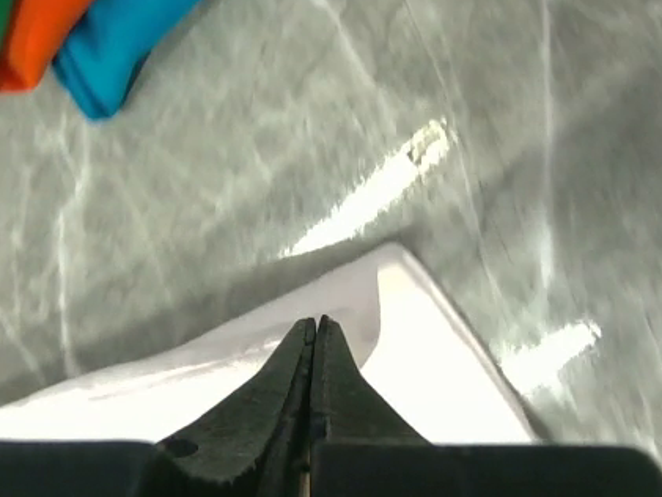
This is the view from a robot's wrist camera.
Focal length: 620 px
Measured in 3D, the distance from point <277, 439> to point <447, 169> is 5 inches.
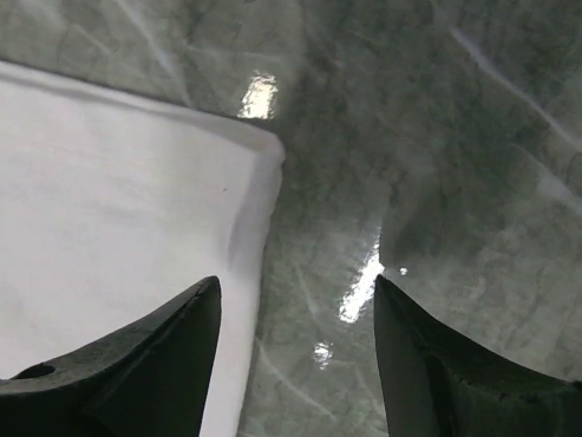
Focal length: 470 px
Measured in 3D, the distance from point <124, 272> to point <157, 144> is 2 inches.
